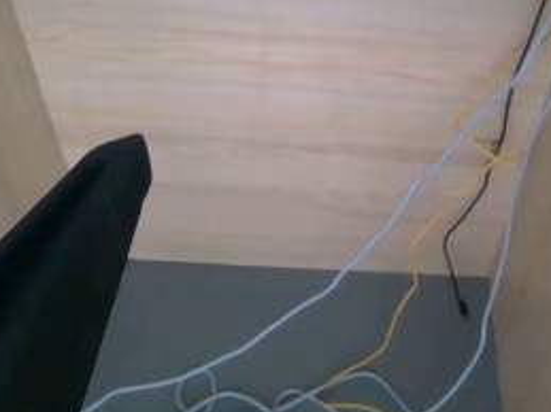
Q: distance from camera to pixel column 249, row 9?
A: The camera sees pixel column 249, row 9 at a depth of 98.4 cm.
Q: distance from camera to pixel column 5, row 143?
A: The camera sees pixel column 5, row 143 at a depth of 103.5 cm.
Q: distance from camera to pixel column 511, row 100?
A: The camera sees pixel column 511, row 100 at a depth of 102.1 cm.
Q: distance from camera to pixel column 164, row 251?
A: The camera sees pixel column 164, row 251 at a depth of 140.6 cm.
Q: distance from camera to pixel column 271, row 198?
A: The camera sees pixel column 271, row 198 at a depth of 126.0 cm.
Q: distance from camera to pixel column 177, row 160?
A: The camera sees pixel column 177, row 160 at a depth of 121.6 cm.
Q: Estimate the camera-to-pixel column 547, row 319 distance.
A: From where the picture was taken, pixel column 547, row 319 is about 95.8 cm away.
